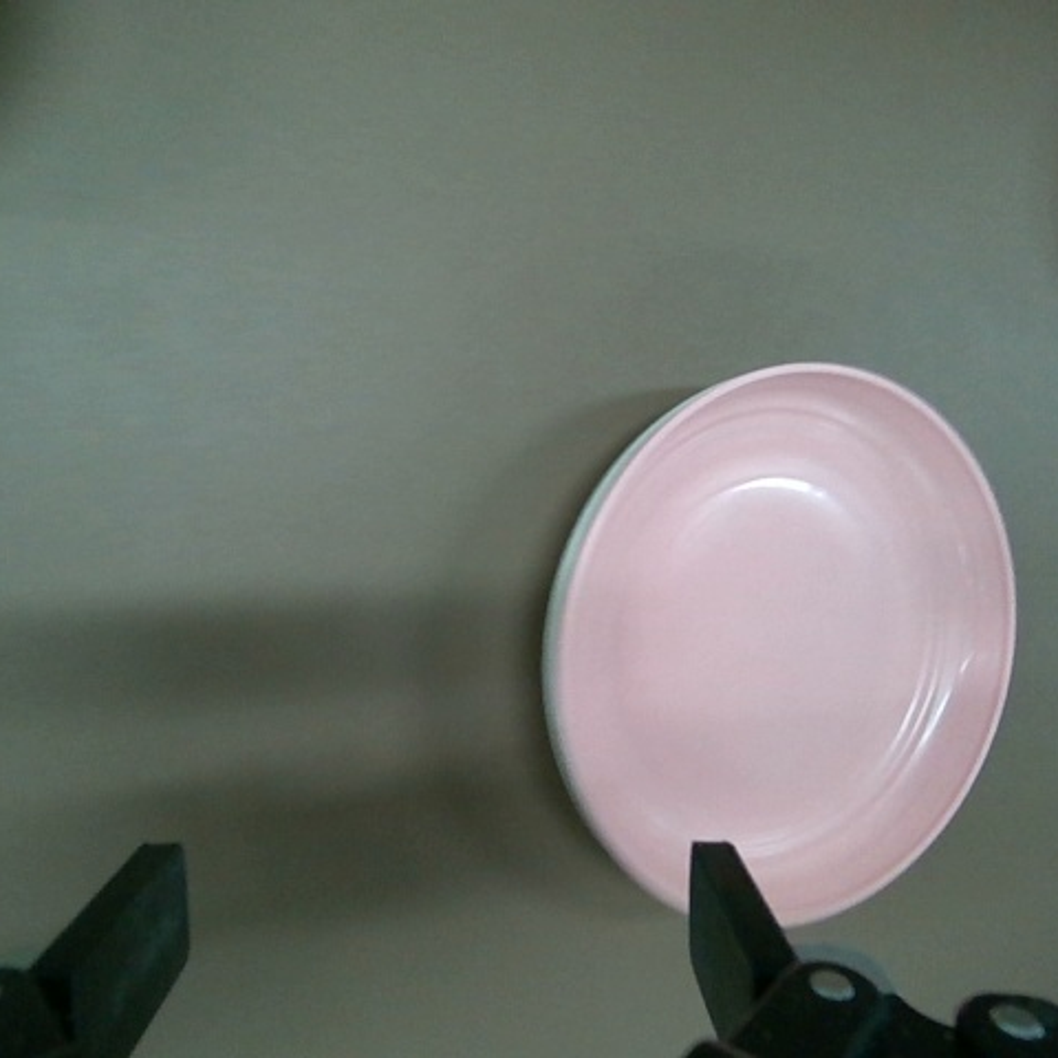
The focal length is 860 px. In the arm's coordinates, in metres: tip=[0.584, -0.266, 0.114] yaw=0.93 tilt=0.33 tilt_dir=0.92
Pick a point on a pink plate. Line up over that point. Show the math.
Pink plate: pixel (783, 618)
Going straight down, the gripper lands at: (344, 701)
Error right in the picture ≈ 0.164 m
Error up in the picture ≈ 0.016 m
Picture right, in the arm's axes = (cos(yaw), sin(yaw)) = (cos(0.93), sin(0.93)) = (0.598, 0.802)
Picture up, in the arm's axes = (-sin(yaw), cos(yaw)) = (-0.802, 0.598)
Move = error right * picture right + error up * picture up = 0.164 * (0.598, 0.802) + 0.016 * (-0.802, 0.598) = (0.085, 0.141) m
New position = tip + move = (0.584, -0.266) + (0.085, 0.141) = (0.669, -0.125) m
Length of the move = sqrt(0.085^2 + 0.141^2) = 0.165 m
Lined up before the move (within 0.02 m)? 0.165 >= 0.02, so no
